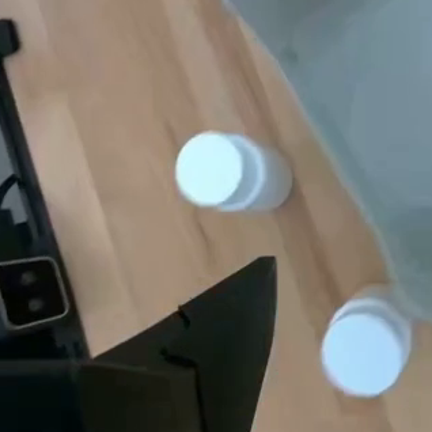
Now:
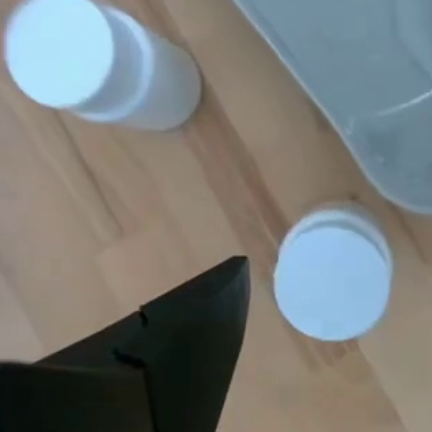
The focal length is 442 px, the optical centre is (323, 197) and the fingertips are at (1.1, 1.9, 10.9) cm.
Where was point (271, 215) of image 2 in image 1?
[330, 286]
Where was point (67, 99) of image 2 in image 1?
[213, 199]
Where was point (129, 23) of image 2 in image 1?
[252, 149]
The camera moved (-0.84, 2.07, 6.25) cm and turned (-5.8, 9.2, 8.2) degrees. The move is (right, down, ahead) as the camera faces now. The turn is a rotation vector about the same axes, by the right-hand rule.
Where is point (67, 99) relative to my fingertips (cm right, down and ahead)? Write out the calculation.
Match in image 1: (213, 199)
Lens distortion: small
With the camera's turn undone = (213, 199) rotated by (5.8, -9.2, -8.2) degrees = (132, 175)
Parallax in y = 175 − 99 = 76 px
Pixels from centre = 175 − 197 = -22 px
Depth = (focal length × move down − pixels from centre × move ahead) ÷ parallax = (442 × 2.07 − (-22) × 6.25) ÷ 76 = (914.94 − (-137.5)) ÷ 76 = 1052.44 ÷ 76 = 13.8 cm
Right of the camera = (x − centre x) × depth ÷ focal length = (67 − 323) × 13.8 ÷ 442 = -8.0 cm
Down from the camera = (y − centre y) × depth ÷ focal length = (99 − 197) × 13.8 ÷ 442 = -3.1 cm
Offset = (right, down, depth) − fingertips = (-8.0, -3.1, 13.8) − (1.1, 1.9, 10.9) = (-9.1, -5.0, 2.9) cm
Would the fingertips close on that exact spot? no
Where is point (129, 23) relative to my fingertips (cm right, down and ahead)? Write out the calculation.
Match in image 1: (252, 149)
Lens distortion: small
With the camera's turn undone = (252, 149) rotated by (5.8, -9.2, -8.2) degrees = (165, 117)
Parallax in y = 117 − 23 = 94 px
Pixels from centre = 117 − 197 = -80 px
Depth = (focal length × move down − pixels from centre × move ahead) ÷ parallax = (442 × 2.07 − (-80) × 6.25) ÷ 94 = (914.94 − (-500)) ÷ 94 = 1414.94 ÷ 94 = 15.1 cm
Right of the camera = (x − centre x) × depth ÷ focal length = (129 − 323) × 15.1 ÷ 442 = -6.6 cm
Down from the camera = (y − centre y) × depth ÷ focal length = (23 − 197) × 15.1 ÷ 442 = -5.9 cm
Offset = (right, down, depth) − fingertips = (-6.6, -5.9, 15.1) − (1.1, 1.9, 10.9) = (-7.7, -7.8, 4.2) cm
Would the fingertips close on that exact spot? no
